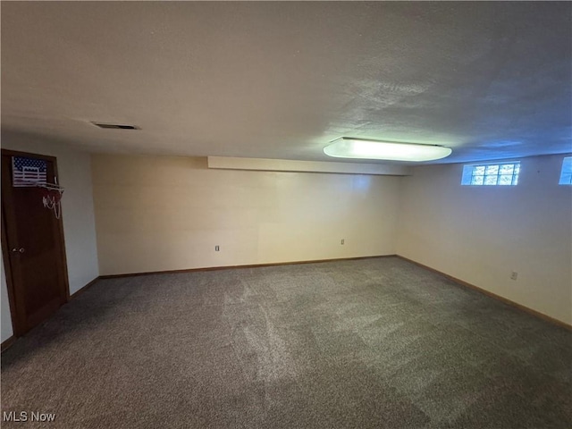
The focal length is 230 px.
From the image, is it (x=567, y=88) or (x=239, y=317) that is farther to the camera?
(x=239, y=317)

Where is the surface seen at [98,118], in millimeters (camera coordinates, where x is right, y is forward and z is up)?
(-1330, 1642, 682)

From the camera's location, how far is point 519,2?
546 mm

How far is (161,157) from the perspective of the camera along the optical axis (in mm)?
4012

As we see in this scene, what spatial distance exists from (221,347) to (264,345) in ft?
1.46

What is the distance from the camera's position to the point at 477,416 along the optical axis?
1.73 meters

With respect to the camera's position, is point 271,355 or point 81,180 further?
point 81,180

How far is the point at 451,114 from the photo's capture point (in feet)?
4.72

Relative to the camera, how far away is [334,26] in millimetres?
664

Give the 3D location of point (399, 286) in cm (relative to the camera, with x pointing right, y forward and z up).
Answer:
(195, 398, -124)

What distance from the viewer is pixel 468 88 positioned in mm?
1048

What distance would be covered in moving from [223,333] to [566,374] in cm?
334

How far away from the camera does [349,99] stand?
4.00ft

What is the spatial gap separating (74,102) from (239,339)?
245cm

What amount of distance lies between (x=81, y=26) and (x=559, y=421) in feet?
11.5

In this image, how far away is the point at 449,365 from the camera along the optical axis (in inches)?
87.9

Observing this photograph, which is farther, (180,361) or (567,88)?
(180,361)

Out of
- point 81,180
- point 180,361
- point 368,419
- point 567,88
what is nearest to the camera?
point 567,88

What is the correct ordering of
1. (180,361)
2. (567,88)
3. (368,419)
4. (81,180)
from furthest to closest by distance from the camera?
1. (81,180)
2. (180,361)
3. (368,419)
4. (567,88)

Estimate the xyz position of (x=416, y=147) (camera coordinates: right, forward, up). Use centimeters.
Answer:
(133, 237, 69)

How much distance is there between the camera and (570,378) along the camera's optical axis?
2.09 meters

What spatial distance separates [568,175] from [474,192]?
3.61ft

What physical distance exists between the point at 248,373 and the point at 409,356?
1.62 meters
